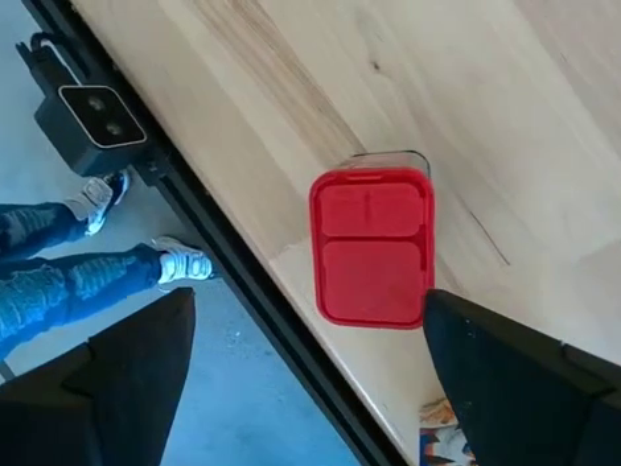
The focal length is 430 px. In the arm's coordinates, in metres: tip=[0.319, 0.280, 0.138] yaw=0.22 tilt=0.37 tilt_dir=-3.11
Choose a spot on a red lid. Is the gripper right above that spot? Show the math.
Red lid: pixel (370, 202)
Going straight down, the gripper lands at: (360, 236)
Error right in the picture ~ 0.003 m
Error up in the picture ~ 0.015 m
Picture right, in the arm's axes = (cos(yaw), sin(yaw)) = (cos(0.22), sin(0.22)) = (0.976, 0.218)
Picture up, in the arm's axes = (-sin(yaw), cos(yaw)) = (-0.218, 0.976)
Move = error right * picture right + error up * picture up = 0.003 * (0.976, 0.218) + 0.015 * (-0.218, 0.976) = (0.000, 0.015) m
New position = tip + move = (0.319, 0.280) + (0.000, 0.015) = (0.319, 0.295) m
Distance to move = sqrt(0.000**2 + 0.015**2) = 0.015 m
Lined up (within 0.02 m)? 0.015 < 0.02, so yes
